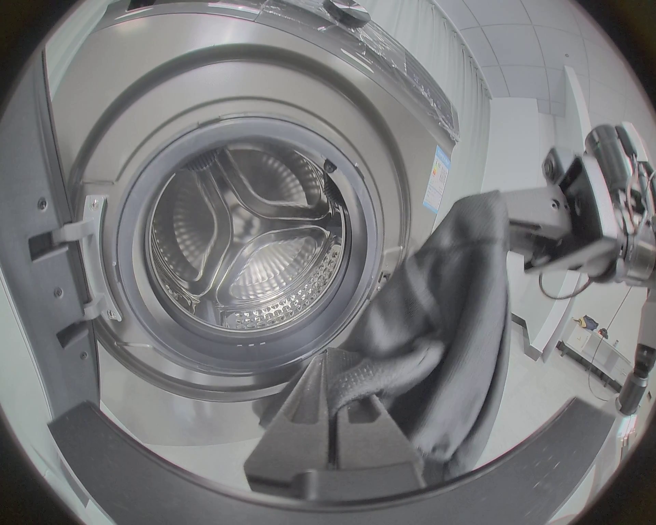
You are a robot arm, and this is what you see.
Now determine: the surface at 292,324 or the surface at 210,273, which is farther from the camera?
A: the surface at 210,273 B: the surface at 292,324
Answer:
A
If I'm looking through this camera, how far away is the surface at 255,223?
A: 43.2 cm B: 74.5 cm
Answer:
A
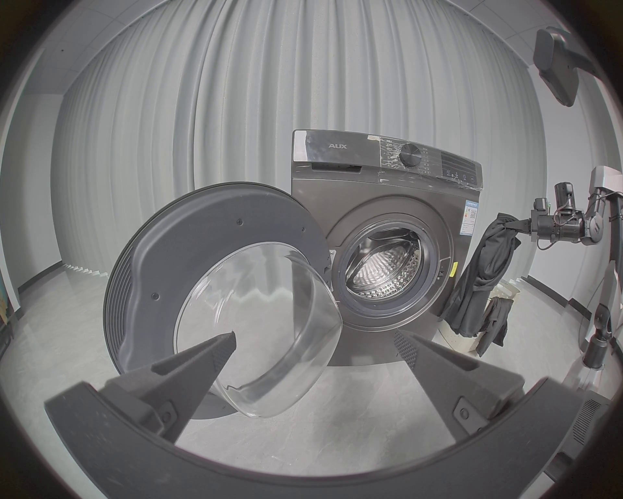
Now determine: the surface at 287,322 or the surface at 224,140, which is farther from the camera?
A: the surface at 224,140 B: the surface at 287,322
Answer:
A
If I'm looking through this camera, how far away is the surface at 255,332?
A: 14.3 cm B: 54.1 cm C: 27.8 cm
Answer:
C
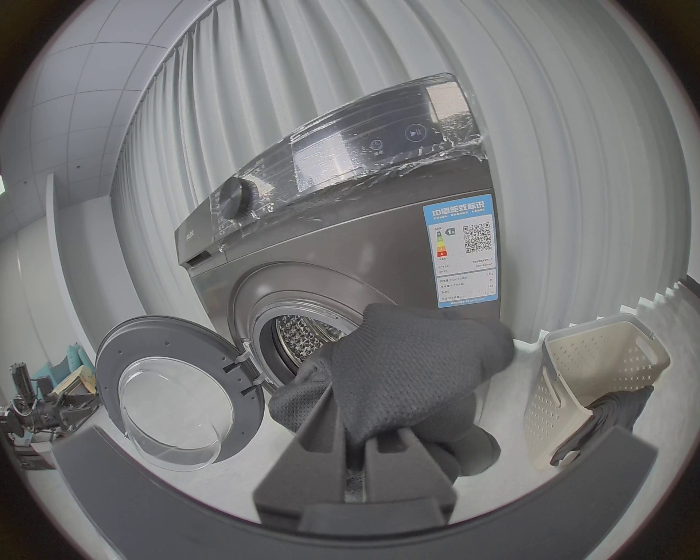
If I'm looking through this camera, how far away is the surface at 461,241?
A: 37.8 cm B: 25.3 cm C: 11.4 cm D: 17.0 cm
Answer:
D
